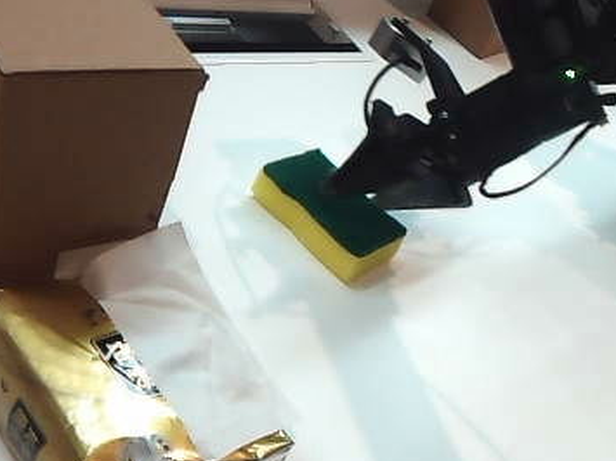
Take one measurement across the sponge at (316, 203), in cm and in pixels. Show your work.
Actual span ~ 11.1 cm
Endpoints: (272, 163), (381, 262)
Span in pixels = sqrt((381 - 272)**2 + (262 - 163)**2) = 147 px
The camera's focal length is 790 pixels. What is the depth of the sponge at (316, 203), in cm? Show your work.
Depth = focal length * actual span / span in pixels = 790 * 11.1 / 147 = 59.7 cm
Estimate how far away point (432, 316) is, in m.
0.615
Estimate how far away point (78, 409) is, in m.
0.350
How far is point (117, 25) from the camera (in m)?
0.348
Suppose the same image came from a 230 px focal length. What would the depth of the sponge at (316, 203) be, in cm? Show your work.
Depth = focal length * actual span / span in pixels = 230 * 11.1 / 147 = 17.4 cm
